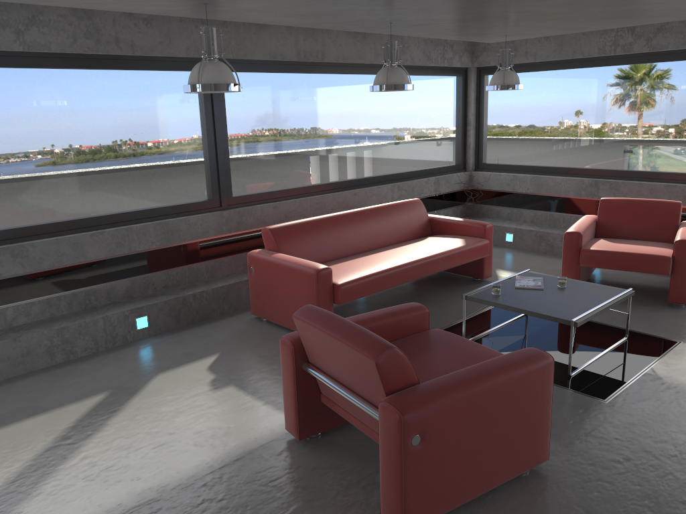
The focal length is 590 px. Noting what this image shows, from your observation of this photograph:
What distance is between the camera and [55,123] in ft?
16.3

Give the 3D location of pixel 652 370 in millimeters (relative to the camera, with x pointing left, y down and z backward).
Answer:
(-2276, 834, -4364)

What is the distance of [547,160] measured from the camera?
26.7ft

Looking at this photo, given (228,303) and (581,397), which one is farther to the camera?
(228,303)

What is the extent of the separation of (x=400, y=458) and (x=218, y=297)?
354cm

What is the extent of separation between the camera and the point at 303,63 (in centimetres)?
655

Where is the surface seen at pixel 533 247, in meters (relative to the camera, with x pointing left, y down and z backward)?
(-2.54, -0.13, -7.91)

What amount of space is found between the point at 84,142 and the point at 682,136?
642cm

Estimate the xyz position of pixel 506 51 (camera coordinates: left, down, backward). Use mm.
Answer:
(-1726, -2171, -6261)

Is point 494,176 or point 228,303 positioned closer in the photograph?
point 228,303

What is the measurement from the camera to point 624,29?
22.7 ft

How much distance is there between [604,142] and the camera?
7534mm

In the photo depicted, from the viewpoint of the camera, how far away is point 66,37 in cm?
480

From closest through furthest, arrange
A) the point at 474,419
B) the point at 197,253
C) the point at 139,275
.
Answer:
the point at 474,419 < the point at 139,275 < the point at 197,253

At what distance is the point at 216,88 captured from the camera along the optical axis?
3.87m

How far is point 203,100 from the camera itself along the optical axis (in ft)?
19.1

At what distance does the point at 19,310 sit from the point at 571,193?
255 inches

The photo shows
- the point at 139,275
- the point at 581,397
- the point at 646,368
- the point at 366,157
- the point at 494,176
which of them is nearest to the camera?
the point at 581,397

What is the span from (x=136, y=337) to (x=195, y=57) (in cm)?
267

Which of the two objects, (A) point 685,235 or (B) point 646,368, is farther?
(A) point 685,235

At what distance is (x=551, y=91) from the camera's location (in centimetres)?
791

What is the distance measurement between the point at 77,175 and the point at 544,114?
593 centimetres

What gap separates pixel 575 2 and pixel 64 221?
4.45m
